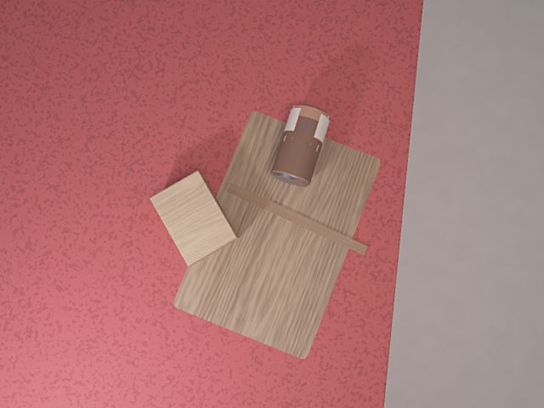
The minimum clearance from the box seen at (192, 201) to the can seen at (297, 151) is 9.8 centimeters.
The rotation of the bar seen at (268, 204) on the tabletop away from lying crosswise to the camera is 25 deg.
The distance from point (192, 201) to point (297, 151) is 18.0 centimeters.
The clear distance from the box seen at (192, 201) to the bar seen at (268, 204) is 2.1 centimeters.
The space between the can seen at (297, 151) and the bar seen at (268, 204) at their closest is 3.8 centimeters.
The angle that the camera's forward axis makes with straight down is 5 deg.
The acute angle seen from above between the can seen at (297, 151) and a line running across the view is 72 deg.
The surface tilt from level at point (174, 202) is 0 deg.
